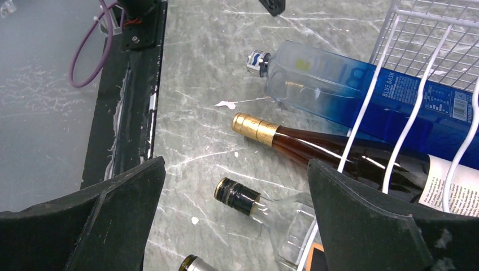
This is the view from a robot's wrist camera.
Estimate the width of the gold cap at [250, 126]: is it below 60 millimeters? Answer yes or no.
Yes

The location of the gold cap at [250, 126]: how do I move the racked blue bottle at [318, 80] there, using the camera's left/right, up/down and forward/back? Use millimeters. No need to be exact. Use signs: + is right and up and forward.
-78, -53, 33

